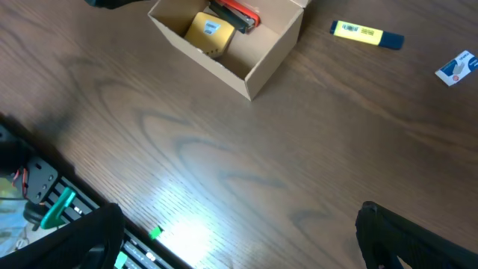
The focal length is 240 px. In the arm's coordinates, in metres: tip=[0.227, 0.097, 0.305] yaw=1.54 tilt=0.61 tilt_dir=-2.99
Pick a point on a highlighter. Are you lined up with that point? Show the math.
Highlighter: pixel (351, 31)
Going straight down, the gripper lands at: (261, 187)
Offset right in the picture ≈ 0.155 m
Offset up in the picture ≈ 0.262 m
Picture right, in the arm's axes = (cos(yaw), sin(yaw)) = (cos(1.54), sin(1.54)) = (0.031, 1.000)
Picture up, in the arm's axes = (-sin(yaw), cos(yaw)) = (-1.000, 0.031)
Move = offset right × picture right + offset up × picture up = 0.155 × (0.031, 1.000) + 0.262 × (-1.000, 0.031) = (-0.257, 0.163) m
Goal = tip + move = (0.227, 0.097) + (-0.257, 0.163) = (-0.030, 0.260) m
Distance to move = √((-0.257)² + 0.163²) = 0.304 m
Lined up (within 0.02 m)? 0.304 ≥ 0.02, so no
